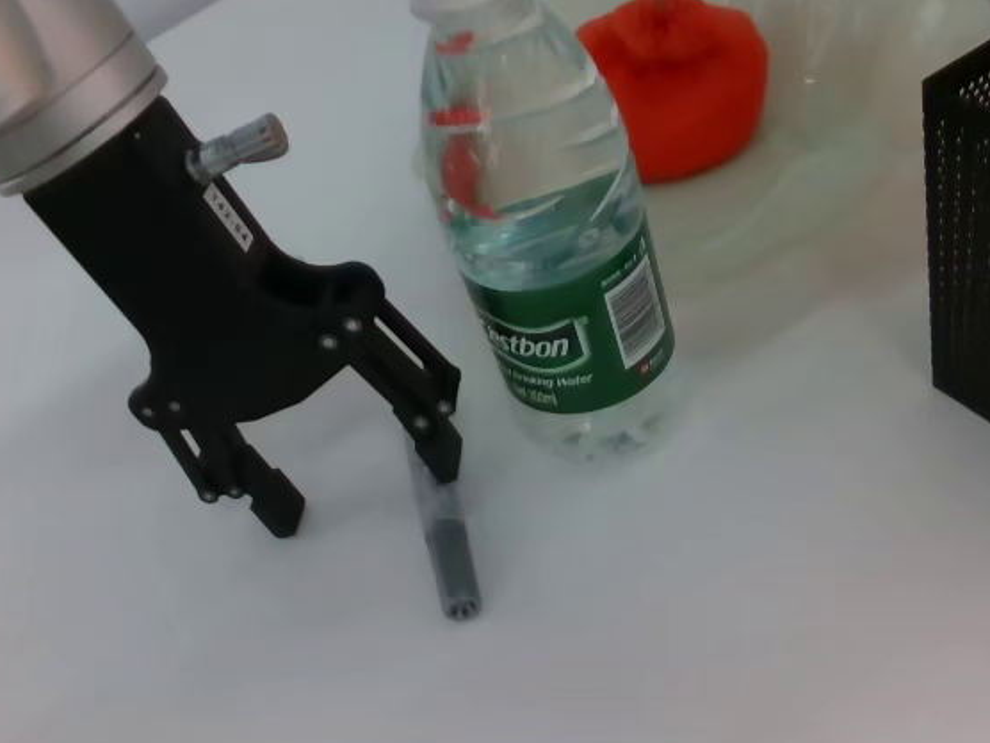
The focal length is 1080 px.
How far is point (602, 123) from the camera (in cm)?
28.1
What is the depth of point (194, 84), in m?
0.668
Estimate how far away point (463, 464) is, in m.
0.369
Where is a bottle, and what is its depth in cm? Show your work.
Pixel: (552, 237)
Edges: (444, 231), (637, 176)
Apparent size = √((637 − 444)² + (231 − 176)²) = 201 px
Real size ≈ 5.5 cm
Depth = focal length × real size / apparent size = 1080 × 5.5 / 201 = 29.6 cm
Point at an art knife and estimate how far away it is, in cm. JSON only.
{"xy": [446, 537], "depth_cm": 34.1}
